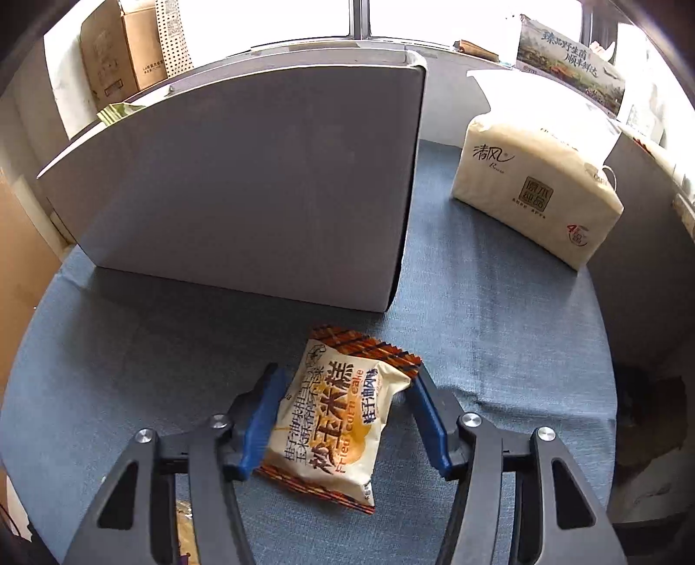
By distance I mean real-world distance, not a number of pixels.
The Euclidean distance from point 461,288 to point 542,408 measures 8.9 cm.
The direct distance between point 200,190 and point 435,390 works out to 12.5 cm.
In this photo, of point 366,127 and point 461,288, the one closer to the camera is point 366,127.
